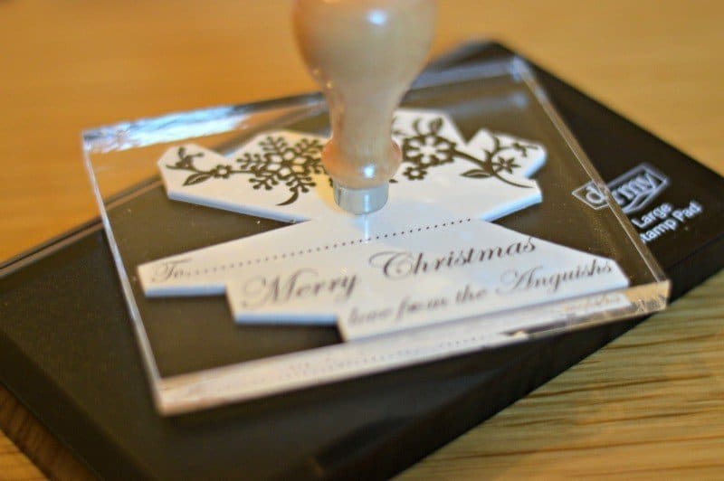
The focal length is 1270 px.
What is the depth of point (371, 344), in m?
0.222
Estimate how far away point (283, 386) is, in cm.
21.8
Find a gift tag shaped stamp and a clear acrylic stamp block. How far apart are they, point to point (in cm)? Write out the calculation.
Gift tag shaped stamp: at (381, 243), depth ≈ 23.9 cm
Clear acrylic stamp block: at (323, 337), depth ≈ 22.5 cm
Gap across the image ≈ 2.0 cm
Depth gap = 23.9 - 22.5 = 1.4 cm
Distance = √(gap across the image² + depth gap²) = √(2.0² + 1.4²) = 2.4 cm
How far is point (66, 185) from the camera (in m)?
0.299
